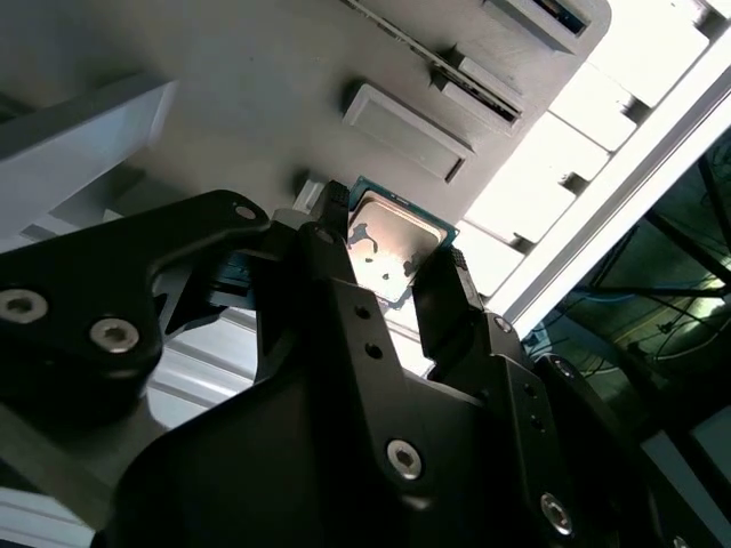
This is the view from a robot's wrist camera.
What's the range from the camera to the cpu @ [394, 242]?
The depth of the cpu @ [394, 242] is 14.7 cm.
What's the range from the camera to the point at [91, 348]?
The depth of the point at [91, 348] is 6.1 cm.
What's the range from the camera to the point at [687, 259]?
The depth of the point at [687, 259] is 118.0 cm.
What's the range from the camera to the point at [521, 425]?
The depth of the point at [521, 425] is 8.2 cm.
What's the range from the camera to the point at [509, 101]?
The depth of the point at [509, 101] is 17.2 cm.
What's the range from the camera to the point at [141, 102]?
The depth of the point at [141, 102] is 16.9 cm.
